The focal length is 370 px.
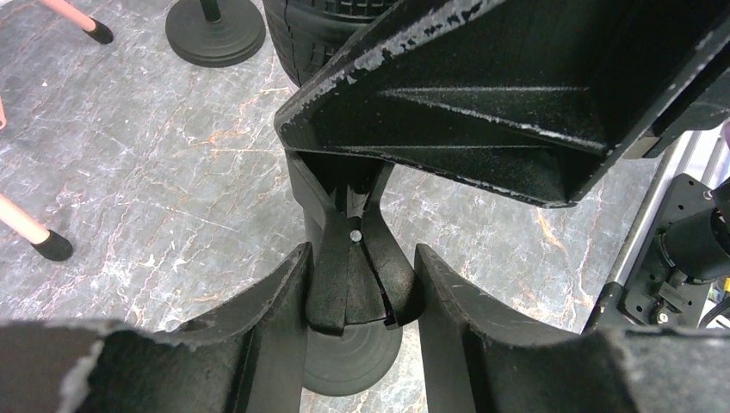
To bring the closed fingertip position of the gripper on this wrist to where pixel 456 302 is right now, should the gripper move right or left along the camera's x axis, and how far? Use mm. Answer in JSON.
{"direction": "right", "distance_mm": 22}

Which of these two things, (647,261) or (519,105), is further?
(647,261)

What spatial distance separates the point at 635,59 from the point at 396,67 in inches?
1.67

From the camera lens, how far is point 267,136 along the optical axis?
0.389 metres

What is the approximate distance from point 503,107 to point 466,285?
4.8cm

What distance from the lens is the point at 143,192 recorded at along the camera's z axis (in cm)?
34.9

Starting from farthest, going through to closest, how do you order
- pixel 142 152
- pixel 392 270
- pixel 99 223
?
pixel 142 152, pixel 99 223, pixel 392 270

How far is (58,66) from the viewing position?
39.1 centimetres

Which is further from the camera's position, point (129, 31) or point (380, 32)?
point (129, 31)

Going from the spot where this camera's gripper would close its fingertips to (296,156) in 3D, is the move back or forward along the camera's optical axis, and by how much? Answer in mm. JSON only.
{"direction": "back", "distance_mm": 27}

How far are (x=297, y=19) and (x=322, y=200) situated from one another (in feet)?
0.202

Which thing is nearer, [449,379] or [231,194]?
[449,379]

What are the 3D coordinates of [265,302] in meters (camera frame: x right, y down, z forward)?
(-0.025, 0.023, 0.088)

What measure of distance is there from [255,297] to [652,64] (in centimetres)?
9.3

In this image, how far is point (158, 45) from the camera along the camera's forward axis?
418mm

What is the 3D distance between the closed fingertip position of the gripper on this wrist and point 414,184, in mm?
247

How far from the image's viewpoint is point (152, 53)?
41.2cm

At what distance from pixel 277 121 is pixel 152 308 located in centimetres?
28.4

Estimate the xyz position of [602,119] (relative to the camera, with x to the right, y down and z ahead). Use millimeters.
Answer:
(47, -18, 74)

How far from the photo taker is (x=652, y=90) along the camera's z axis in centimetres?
6.1

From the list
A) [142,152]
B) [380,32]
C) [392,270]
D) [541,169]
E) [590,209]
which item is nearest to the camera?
[380,32]

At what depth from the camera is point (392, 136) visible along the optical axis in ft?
0.309

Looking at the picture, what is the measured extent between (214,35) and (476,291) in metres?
0.430

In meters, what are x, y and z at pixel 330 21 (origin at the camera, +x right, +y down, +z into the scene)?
(-0.009, -0.042, 0.083)

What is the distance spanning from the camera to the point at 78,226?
330 mm

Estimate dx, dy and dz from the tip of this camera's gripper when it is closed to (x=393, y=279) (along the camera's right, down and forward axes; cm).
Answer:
(1.0, 0.5, -2.6)

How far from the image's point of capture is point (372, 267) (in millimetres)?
128
